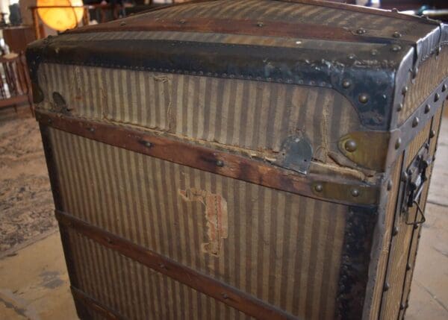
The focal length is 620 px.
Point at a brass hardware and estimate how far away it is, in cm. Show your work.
Pixel: (346, 192)
Endpoints: (311, 187), (377, 196)
Size in the image = √((377 − 311)² + (196 − 187)²) = 67 px
True size ≈ 8.9 cm
Distance from the camera = focal length × true size / size in the image = 620 × 8.9 / 67 = 82.4 cm
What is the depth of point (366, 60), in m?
0.781
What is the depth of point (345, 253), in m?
0.864
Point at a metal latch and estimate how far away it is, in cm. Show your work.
Pixel: (416, 183)
Endpoints: (408, 224), (425, 144)
Size in the image = √((425 − 408)² + (224 − 144)²) = 82 px
True size ≈ 13.2 cm
Distance from the camera = focal length × true size / size in the image = 620 × 13.2 / 82 = 99.8 cm
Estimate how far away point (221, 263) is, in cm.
101.1
